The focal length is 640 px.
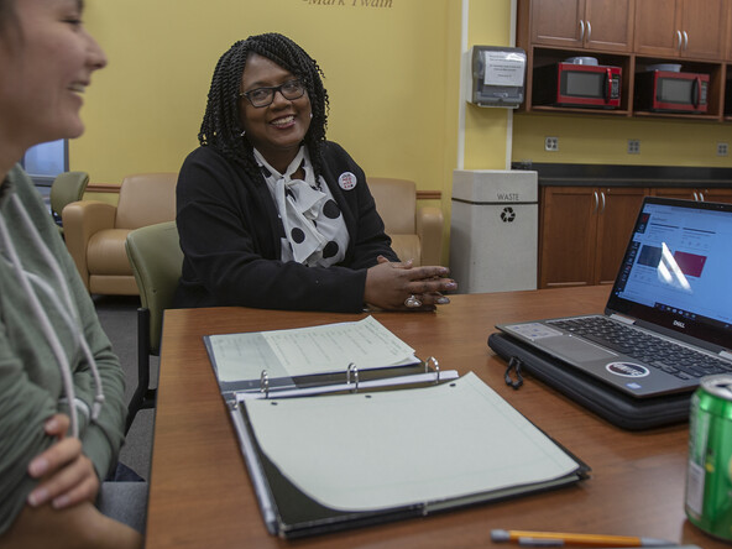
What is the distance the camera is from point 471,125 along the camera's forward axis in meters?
4.45

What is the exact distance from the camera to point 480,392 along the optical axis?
86cm

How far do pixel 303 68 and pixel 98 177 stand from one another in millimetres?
3363

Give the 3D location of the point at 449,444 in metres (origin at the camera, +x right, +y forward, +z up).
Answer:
(0.09, 0.71, -0.19)

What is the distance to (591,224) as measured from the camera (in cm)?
435

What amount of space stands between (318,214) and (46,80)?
3.75ft

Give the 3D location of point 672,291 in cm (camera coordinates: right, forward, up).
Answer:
(52, 106, -3)

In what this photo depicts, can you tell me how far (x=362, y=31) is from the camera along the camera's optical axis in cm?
467

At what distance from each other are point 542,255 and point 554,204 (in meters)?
0.35

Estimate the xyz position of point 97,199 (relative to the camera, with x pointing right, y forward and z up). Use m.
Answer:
(-1.94, 4.66, 0.55)

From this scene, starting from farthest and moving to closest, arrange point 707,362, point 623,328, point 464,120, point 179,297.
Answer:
point 464,120, point 179,297, point 623,328, point 707,362

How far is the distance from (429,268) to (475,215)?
2.88 meters

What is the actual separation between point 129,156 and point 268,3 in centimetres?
150

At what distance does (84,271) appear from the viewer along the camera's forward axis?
4.16 metres

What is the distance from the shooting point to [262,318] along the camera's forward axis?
1.33m

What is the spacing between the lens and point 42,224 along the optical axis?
36.9 inches

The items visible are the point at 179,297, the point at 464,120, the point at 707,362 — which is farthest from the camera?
the point at 464,120

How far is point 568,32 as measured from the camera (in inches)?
171

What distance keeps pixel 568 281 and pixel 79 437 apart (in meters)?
4.01

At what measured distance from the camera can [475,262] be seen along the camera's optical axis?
4.21 m

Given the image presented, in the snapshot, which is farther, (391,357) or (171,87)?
(171,87)

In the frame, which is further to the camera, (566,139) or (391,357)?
(566,139)

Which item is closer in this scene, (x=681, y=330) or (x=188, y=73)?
(x=681, y=330)
